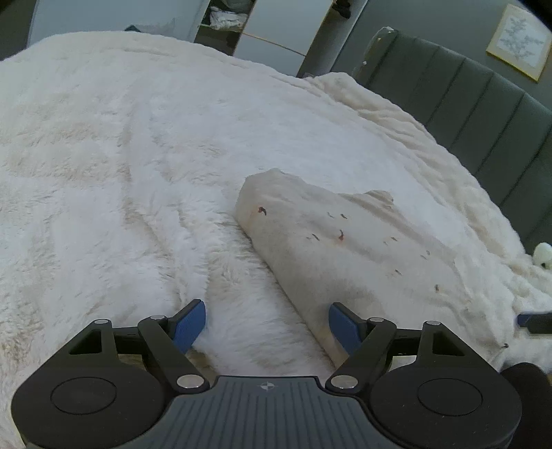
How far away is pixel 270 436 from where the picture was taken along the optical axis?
44 mm

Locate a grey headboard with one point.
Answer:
(483, 114)

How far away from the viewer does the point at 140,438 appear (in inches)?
1.50

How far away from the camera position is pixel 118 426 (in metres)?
0.039

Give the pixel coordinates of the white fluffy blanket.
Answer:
[120,165]

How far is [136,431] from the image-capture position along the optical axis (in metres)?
0.040

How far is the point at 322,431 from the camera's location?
0.045 m

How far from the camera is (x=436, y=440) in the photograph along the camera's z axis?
35 millimetres

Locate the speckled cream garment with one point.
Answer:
(345, 249)

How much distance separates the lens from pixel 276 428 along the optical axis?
1.81 inches
